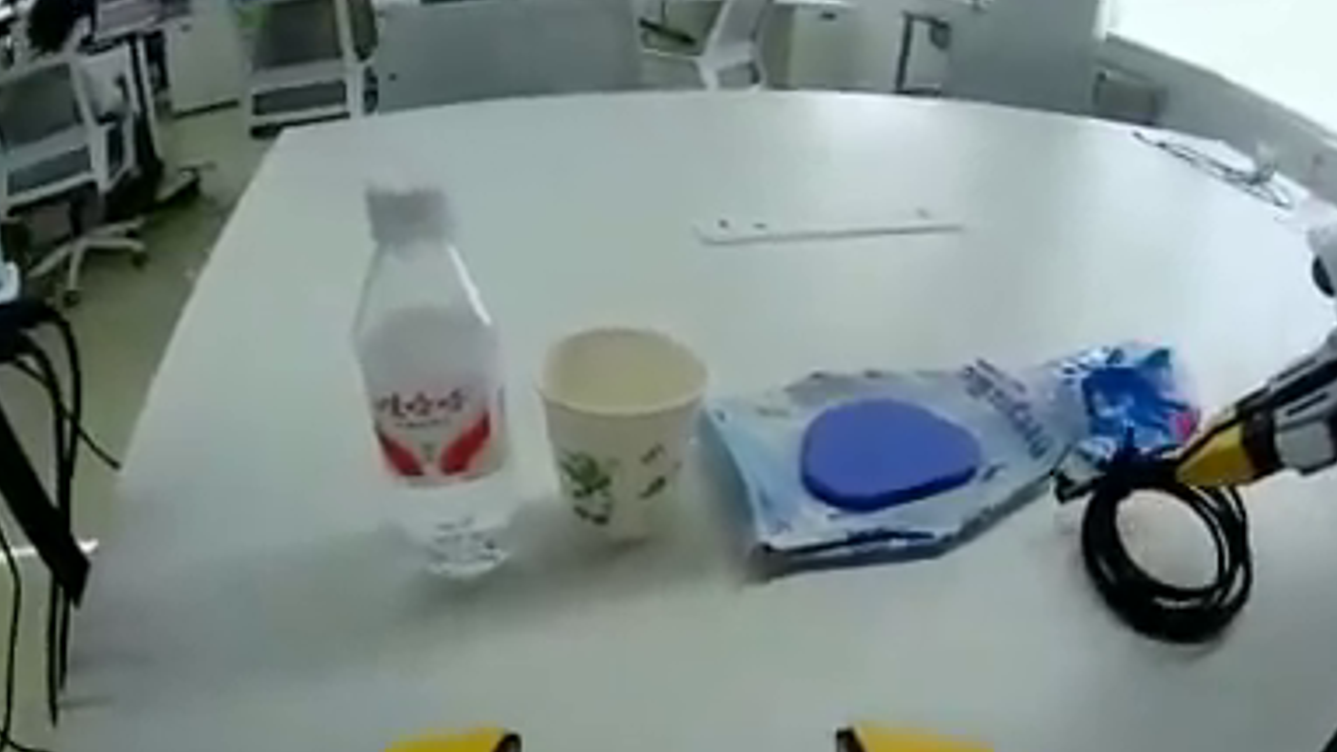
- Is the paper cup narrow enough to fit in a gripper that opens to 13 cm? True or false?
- true
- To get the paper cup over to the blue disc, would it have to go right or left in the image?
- right
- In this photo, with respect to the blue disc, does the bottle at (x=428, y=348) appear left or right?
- left
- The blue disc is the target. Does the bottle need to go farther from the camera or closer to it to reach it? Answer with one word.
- farther
